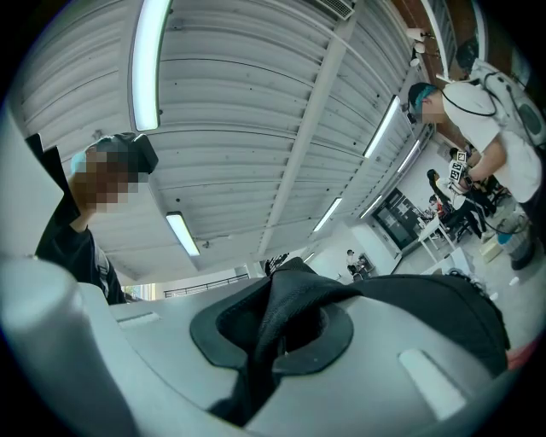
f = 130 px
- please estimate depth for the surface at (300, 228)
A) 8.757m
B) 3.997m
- B
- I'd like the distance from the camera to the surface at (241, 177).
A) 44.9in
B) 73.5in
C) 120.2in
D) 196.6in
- B
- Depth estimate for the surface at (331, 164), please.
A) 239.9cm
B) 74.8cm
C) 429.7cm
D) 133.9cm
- A
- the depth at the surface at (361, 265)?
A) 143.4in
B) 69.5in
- A
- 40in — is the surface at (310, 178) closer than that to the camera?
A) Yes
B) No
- B
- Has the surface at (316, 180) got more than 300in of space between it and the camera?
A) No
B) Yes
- A
